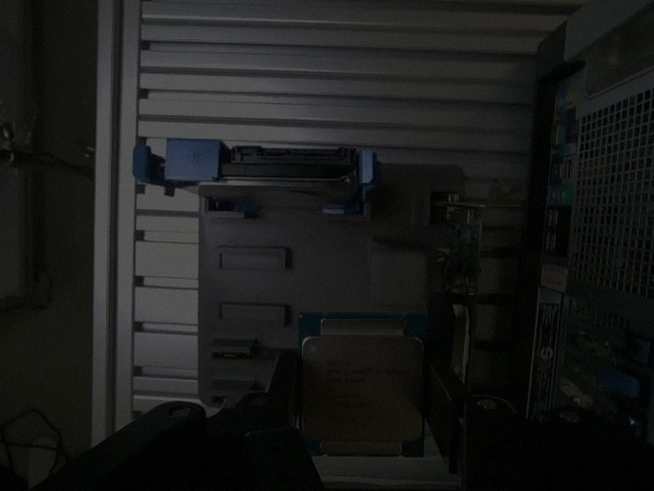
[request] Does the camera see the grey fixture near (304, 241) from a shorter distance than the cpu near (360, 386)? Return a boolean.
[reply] False
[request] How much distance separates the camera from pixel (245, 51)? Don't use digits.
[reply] Three hundred sixty-four millimetres.
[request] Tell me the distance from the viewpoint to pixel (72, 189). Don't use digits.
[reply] One thousand two hundred one millimetres.
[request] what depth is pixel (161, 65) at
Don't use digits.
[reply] Three hundred sixty-seven millimetres.
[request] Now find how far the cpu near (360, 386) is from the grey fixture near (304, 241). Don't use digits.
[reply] Two hundred thirty-four millimetres.
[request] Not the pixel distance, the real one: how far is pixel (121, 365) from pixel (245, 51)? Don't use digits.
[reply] Two hundred eighty-nine millimetres.
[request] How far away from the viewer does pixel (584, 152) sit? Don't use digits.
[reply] Two hundred ninety-two millimetres.
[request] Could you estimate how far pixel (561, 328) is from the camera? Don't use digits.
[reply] Three hundred forty-four millimetres.
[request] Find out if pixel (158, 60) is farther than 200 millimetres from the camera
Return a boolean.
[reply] True
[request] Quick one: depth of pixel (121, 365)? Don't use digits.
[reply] Three hundred eighty-two millimetres.
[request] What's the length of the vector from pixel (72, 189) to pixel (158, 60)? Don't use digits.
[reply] One thousand six millimetres.
